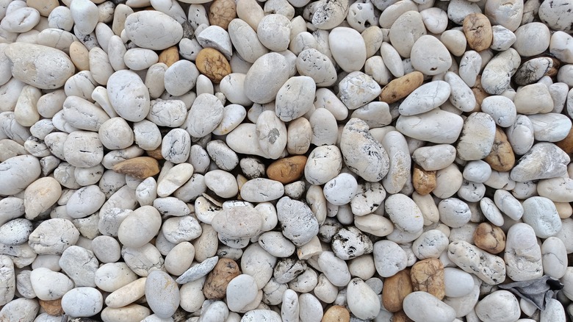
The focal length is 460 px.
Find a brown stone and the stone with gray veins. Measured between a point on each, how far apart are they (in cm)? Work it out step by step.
Brown stone: pixel (138, 167), depth: about 38.9 cm
Stone with gray veins: pixel (363, 151), depth: about 38.0 cm
Gap in the image plane: about 18.9 cm
Depth gap = 38.9 - 38.0 = 0.9 cm
Straight-line distance = sqrt(gap in the image plane^2 + depth gap^2) = sqrt(18.9^2 + 0.9^2) = 18.9 cm
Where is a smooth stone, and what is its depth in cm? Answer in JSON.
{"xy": [40, 65], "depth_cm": 40.2}
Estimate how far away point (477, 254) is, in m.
0.388
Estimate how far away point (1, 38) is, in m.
0.423
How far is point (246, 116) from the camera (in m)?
0.413
